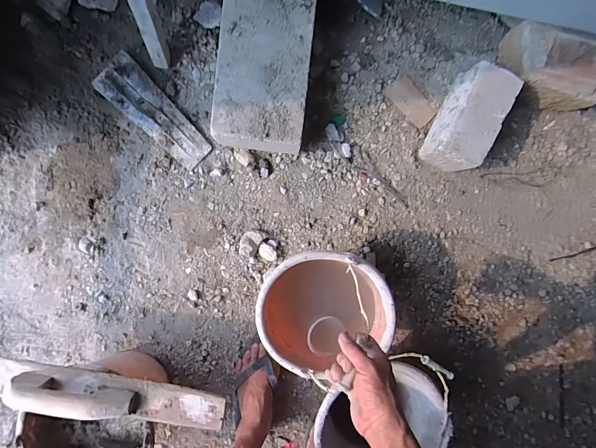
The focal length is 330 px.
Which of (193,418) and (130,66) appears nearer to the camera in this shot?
(193,418)

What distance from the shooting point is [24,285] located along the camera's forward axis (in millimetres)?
829

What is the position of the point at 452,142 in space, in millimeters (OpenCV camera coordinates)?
(335, -175, 705)

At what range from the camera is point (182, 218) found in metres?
0.831

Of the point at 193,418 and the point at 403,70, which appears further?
the point at 403,70

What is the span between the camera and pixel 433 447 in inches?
26.51

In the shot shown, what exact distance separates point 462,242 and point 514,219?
156mm

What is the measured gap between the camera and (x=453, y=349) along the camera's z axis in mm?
860

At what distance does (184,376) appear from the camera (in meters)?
0.838

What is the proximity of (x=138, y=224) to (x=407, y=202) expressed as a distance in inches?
26.97

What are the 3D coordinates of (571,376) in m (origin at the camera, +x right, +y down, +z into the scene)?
(0.758, 0.423, 0.869)

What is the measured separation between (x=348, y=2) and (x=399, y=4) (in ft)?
0.439

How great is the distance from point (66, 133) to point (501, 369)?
4.209 feet

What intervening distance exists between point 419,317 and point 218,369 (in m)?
0.544

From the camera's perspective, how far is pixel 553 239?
86.0 centimetres

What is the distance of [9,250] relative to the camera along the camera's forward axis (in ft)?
2.703

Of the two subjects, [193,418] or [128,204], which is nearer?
[193,418]

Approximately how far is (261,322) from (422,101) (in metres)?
0.668

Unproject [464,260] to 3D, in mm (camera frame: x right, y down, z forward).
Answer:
(448, 98, 861)

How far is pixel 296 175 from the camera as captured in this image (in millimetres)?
831

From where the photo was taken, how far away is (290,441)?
0.848 m
